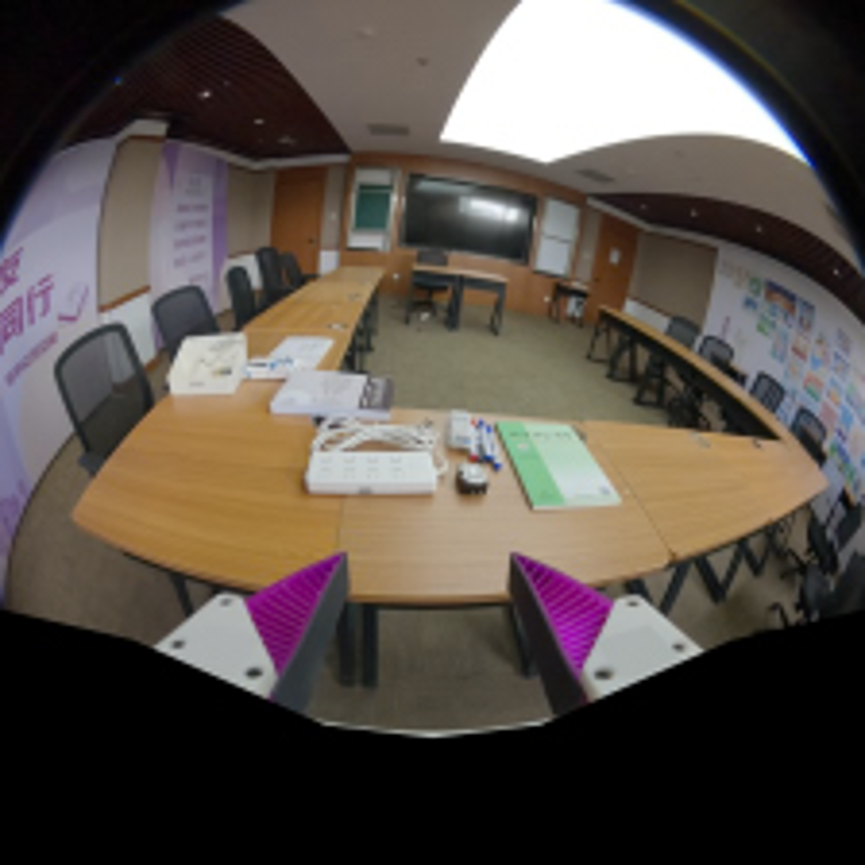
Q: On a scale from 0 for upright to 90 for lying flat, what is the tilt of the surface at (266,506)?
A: 90 deg.
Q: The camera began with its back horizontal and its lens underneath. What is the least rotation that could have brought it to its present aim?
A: 57 deg.
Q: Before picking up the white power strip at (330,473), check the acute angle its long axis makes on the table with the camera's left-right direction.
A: 9 deg.
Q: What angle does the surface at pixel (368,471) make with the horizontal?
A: 1 deg.
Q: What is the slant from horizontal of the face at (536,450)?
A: 1 deg.
